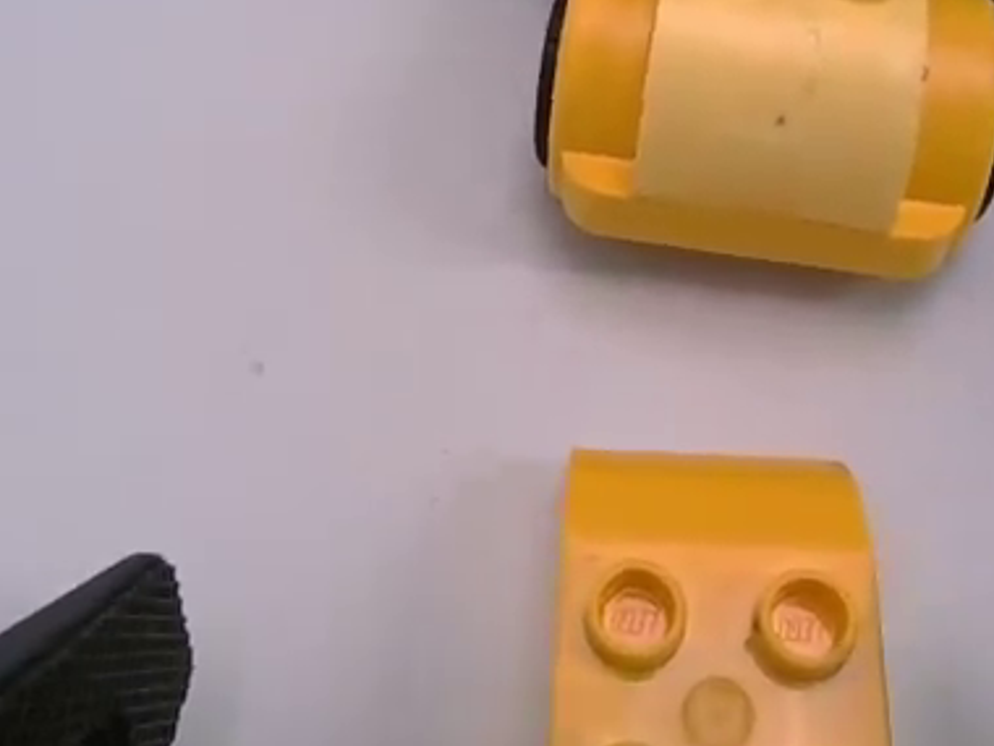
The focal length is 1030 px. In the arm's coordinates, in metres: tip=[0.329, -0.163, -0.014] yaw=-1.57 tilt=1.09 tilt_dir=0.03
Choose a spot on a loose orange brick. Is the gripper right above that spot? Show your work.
Loose orange brick: at (720, 647)
Spot straight below the gripper: (609, 611)
Offset right in the picture ~ 0.010 m
Offset up in the picture ~ -0.003 m
Picture right, in the arm's axes = (cos(yaw), sin(yaw)) = (cos(-1.57), sin(-1.57)) = (0.001, -1.000)
Picture up, in the arm's axes = (-sin(yaw), cos(yaw)) = (1.000, 0.001)
Move = offset right * picture right + offset up * picture up = 0.010 * (0.001, -1.000) + (-0.003) * (1.000, 0.001) = (-0.003, -0.010) m
New position = tip + move = (0.329, -0.163) + (-0.003, -0.010) = (0.326, -0.173) m
Length of the move = sqrt((-0.003)**2 + (-0.010)**2) = 0.010 m
Lined up (within 0.02 m)? 0.010 < 0.02, so yes
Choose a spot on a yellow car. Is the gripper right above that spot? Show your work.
Yellow car: at (783, 95)
Spot straight below the gripper: (609, 611)
Offset right in the picture ~ 0.021 m
Offset up in the picture ~ 0.057 m
Picture right, in the arm's axes = (cos(yaw), sin(yaw)) = (cos(-1.57), sin(-1.57)) = (0.001, -1.000)
Picture up, in the arm's axes = (-sin(yaw), cos(yaw)) = (1.000, 0.001)
Move = offset right * picture right + offset up * picture up = 0.021 * (0.001, -1.000) + 0.057 * (1.000, 0.001) = (0.057, -0.021) m
New position = tip + move = (0.329, -0.163) + (0.057, -0.021) = (0.386, -0.184) m
Length of the move = sqrt(0.057**2 + (-0.021)**2) = 0.061 m
Lined up (within 0.02 m)? 0.061 >= 0.02, so no
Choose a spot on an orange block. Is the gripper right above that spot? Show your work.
Orange block: at (720, 715)
Spot straight below the gripper: (609, 611)
Offset right in the picture ~ 0.010 m
Offset up in the picture ~ -0.009 m
Picture right, in the arm's axes = (cos(yaw), sin(yaw)) = (cos(-1.57), sin(-1.57)) = (0.001, -1.000)
Picture up, in the arm's axes = (-sin(yaw), cos(yaw)) = (1.000, 0.001)
Move = offset right * picture right + offset up * picture up = 0.010 * (0.001, -1.000) + (-0.009) * (1.000, 0.001) = (-0.009, -0.010) m
New position = tip + move = (0.329, -0.163) + (-0.009, -0.010) = (0.320, -0.173) m
Length of the move = sqrt((-0.009)**2 + (-0.010)**2) = 0.013 m
Lined up (within 0.02 m)? 0.013 < 0.02, so yes
